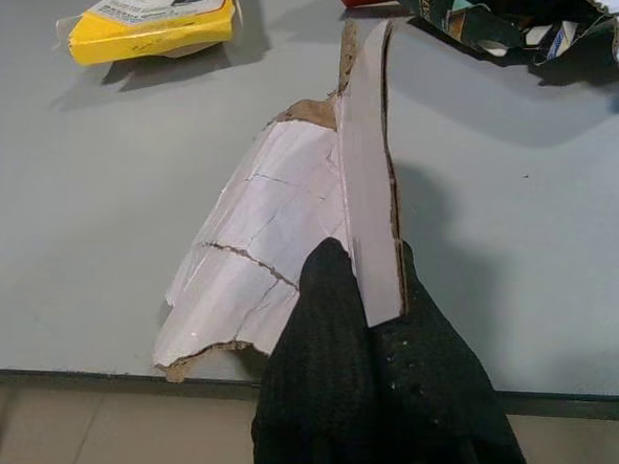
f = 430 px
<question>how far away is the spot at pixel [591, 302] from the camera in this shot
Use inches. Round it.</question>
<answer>~5 inches</answer>
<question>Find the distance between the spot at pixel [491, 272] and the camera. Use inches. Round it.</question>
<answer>~5 inches</answer>
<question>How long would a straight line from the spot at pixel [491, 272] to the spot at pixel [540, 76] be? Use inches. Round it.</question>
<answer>~5 inches</answer>
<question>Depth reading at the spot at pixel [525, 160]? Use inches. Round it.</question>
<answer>~6 inches</answer>
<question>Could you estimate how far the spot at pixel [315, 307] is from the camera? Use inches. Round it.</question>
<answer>~3 inches</answer>
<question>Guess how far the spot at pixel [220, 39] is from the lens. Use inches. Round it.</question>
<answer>~10 inches</answer>
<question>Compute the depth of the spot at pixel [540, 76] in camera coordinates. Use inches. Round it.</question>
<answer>~8 inches</answer>
